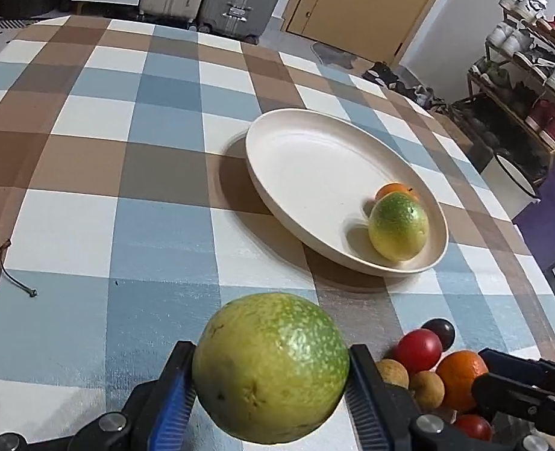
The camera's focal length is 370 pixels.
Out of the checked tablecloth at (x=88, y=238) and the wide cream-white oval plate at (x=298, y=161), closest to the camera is the checked tablecloth.
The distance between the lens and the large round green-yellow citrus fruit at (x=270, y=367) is 0.091 m.
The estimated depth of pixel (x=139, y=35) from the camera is 0.425 m.
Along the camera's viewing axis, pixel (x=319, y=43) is 2.280 m out.
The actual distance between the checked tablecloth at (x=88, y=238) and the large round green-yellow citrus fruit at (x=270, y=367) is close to 0.160 m.
